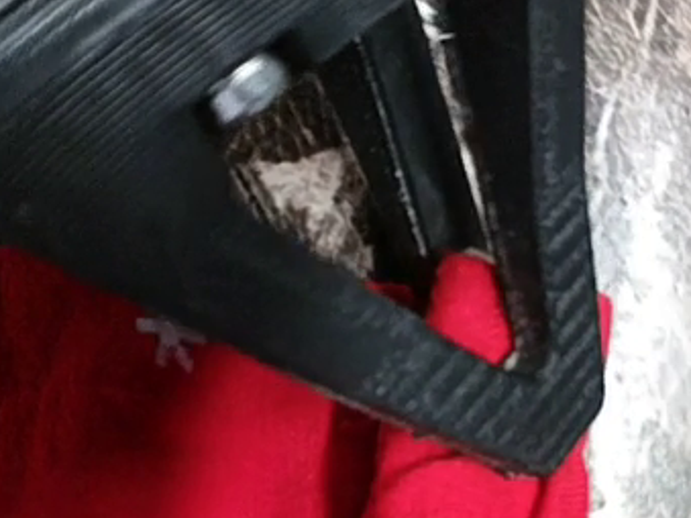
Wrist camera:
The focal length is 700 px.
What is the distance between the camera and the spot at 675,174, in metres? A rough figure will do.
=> approximately 0.12 m
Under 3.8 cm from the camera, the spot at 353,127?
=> no
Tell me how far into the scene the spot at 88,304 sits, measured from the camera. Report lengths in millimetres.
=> approximately 105 mm
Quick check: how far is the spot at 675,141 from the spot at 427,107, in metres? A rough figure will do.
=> approximately 0.06 m
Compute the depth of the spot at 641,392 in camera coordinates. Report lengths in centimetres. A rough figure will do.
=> approximately 11 cm
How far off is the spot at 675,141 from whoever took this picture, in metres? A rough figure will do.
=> approximately 0.12 m
